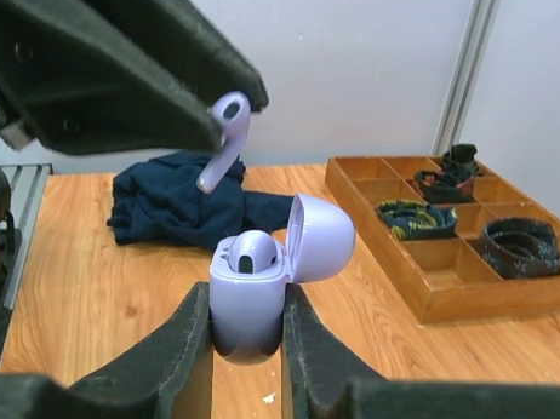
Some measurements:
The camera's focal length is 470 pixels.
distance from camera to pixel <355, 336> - 47.8 centimeters
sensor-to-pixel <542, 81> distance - 73.4 centimeters
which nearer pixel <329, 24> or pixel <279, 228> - Pixel <279, 228>
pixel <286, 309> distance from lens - 12.1 centimeters
